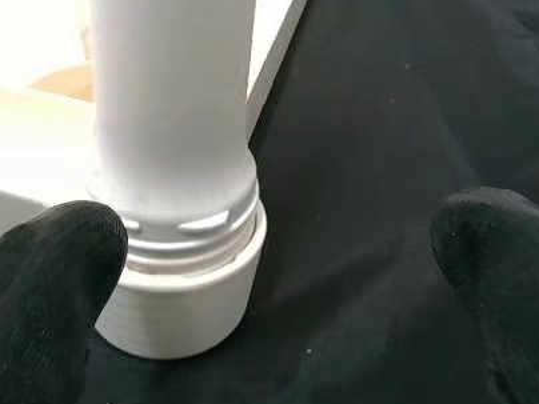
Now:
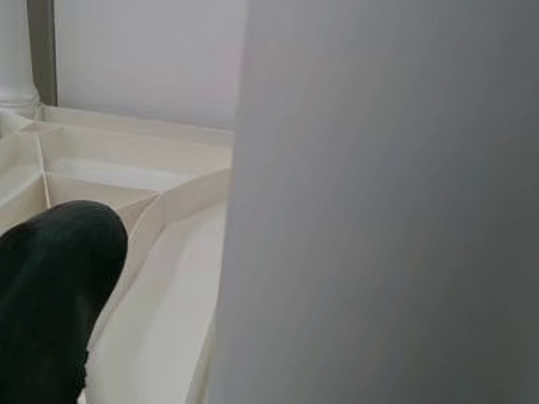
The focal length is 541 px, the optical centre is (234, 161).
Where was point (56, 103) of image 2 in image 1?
out of view
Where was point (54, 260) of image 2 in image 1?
on the gripper
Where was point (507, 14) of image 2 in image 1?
out of view
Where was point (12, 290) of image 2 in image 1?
on the gripper
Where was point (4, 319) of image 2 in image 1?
on the gripper
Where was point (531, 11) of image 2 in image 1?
out of view
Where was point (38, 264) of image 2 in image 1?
on the gripper
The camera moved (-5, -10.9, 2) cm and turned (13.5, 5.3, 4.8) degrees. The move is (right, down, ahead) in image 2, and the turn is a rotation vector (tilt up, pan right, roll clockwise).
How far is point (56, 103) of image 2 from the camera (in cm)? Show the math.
Same point in image 1: out of view, so can't triangulate
Depth by eye ~ 65.6 cm
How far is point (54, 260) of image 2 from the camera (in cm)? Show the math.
Same point in image 1: it moves with the camera, so can't triangulate
Depth by eye ~ 7.5 cm
